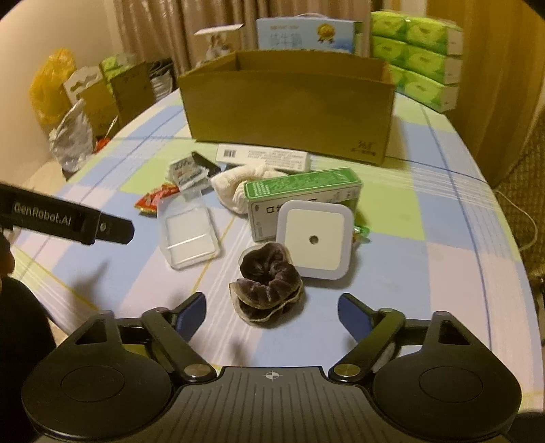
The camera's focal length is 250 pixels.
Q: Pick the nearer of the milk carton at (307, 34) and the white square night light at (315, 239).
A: the white square night light
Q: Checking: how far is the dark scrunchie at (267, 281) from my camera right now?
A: 0.206 meters
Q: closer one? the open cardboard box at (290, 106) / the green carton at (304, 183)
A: the green carton
